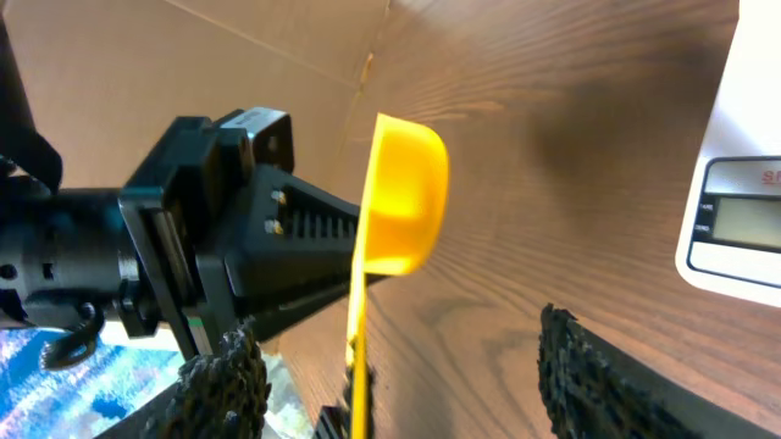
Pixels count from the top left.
**Question:** If the scale at (727, 256) is the target, which direction of camera turn would correct the aim, right or left?
**Answer:** right

**Question:** Which way should I slide the crop box to centre the scale at (727, 256), right or left?
**Answer:** right

